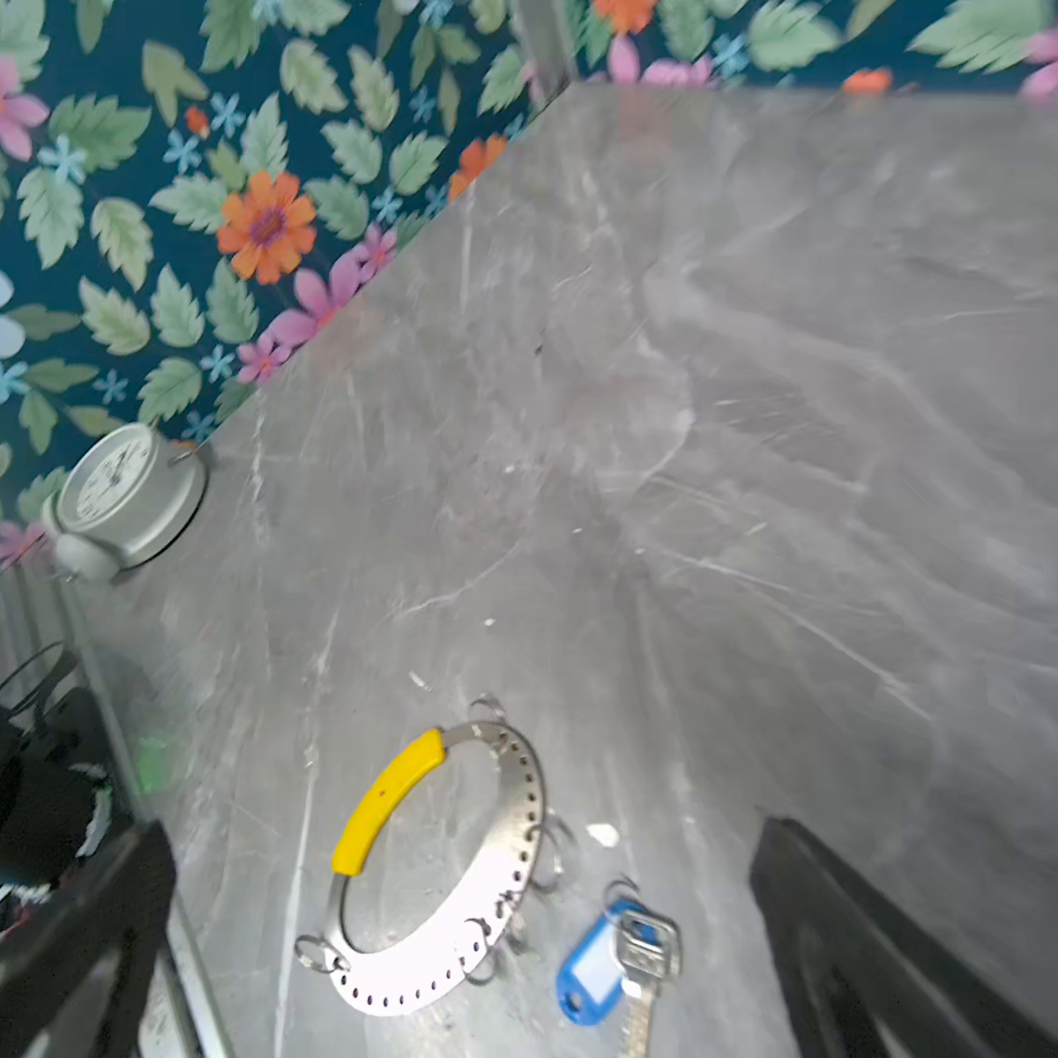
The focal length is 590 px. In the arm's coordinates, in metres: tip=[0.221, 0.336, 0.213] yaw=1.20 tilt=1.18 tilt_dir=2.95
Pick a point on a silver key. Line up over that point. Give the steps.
Silver key: pixel (648, 938)
Going straight down, the gripper lands at: (653, 948)
Gap right in the picture ≈ -0.001 m
Gap up in the picture ≈ 0.004 m
Picture right, in the arm's axes = (cos(yaw), sin(yaw)) = (cos(1.20), sin(1.20)) = (0.362, 0.932)
Picture up, in the arm's axes = (-sin(yaw), cos(yaw)) = (-0.932, 0.362)
Move = gap right · picture right + gap up · picture up = -0.001 · (0.362, 0.932) + 0.004 · (-0.932, 0.362) = (-0.004, 0.001) m
New position = tip + move = (0.221, 0.336) + (-0.004, 0.001) = (0.217, 0.337) m
Length of the move = √((-0.004)² + 0.001²) = 0.004 m
Already lined up (within 0.02 m)? 0.004 < 0.02, so yes
